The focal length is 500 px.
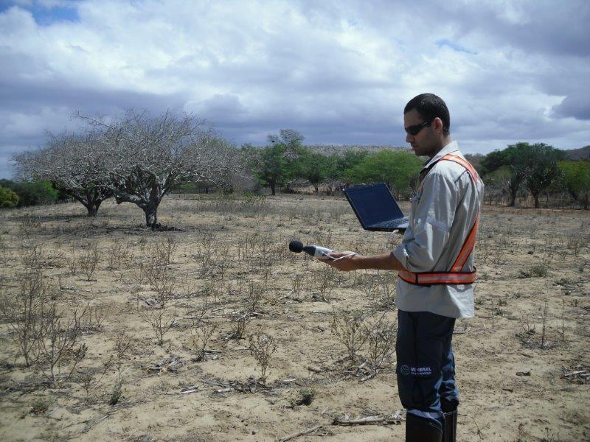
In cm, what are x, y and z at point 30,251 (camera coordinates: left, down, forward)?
(525, 61, 984)

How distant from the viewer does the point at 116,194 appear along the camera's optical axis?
46.1 feet

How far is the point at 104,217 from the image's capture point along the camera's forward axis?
63.4 feet

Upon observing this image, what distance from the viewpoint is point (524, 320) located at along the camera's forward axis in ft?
17.7

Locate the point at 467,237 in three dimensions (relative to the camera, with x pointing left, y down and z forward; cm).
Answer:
(-72, 7, 208)

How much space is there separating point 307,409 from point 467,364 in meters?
1.61

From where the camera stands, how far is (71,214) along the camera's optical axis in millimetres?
21078

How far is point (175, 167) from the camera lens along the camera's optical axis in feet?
45.1

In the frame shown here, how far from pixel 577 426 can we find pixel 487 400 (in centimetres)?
58

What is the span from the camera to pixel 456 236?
2064 mm

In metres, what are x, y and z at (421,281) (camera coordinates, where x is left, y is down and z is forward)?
(-0.52, 0.25, 2.05)

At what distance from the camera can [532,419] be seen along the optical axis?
3.26 meters

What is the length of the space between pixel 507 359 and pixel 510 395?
2.43ft

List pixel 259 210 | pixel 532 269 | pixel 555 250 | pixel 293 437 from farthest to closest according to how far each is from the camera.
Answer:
pixel 259 210
pixel 555 250
pixel 532 269
pixel 293 437

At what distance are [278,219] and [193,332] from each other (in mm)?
12999

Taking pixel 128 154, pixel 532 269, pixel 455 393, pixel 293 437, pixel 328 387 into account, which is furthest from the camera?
pixel 128 154

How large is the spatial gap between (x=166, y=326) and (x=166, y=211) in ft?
61.4

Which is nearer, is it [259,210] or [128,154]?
[128,154]

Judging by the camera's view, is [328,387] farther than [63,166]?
No

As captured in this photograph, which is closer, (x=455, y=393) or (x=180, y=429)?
(x=455, y=393)

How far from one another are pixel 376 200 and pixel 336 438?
1.56 m

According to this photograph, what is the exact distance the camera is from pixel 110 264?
8.09 metres

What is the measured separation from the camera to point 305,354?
4.39 meters
